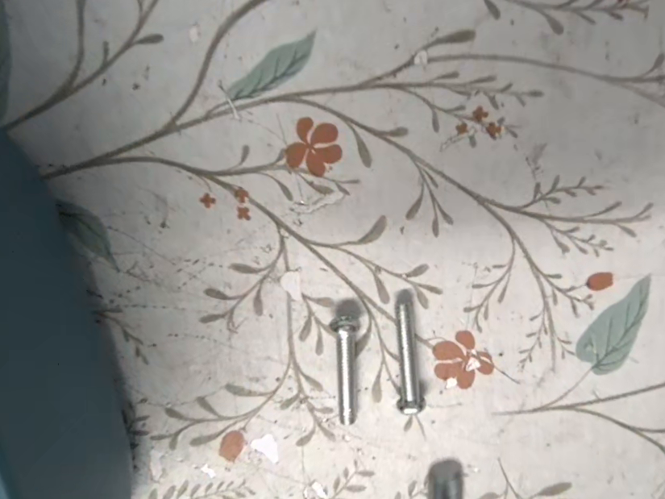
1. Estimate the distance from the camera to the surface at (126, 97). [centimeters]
17.5 centimetres
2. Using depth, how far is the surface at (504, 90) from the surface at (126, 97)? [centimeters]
10.8 centimetres
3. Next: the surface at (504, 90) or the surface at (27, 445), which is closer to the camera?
The surface at (27, 445)
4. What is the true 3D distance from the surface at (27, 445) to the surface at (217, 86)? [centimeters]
9.7 centimetres
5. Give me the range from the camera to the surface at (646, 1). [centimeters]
14.5 centimetres
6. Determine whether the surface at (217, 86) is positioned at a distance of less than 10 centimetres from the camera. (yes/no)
No
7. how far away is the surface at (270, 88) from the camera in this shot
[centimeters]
16.7 centimetres
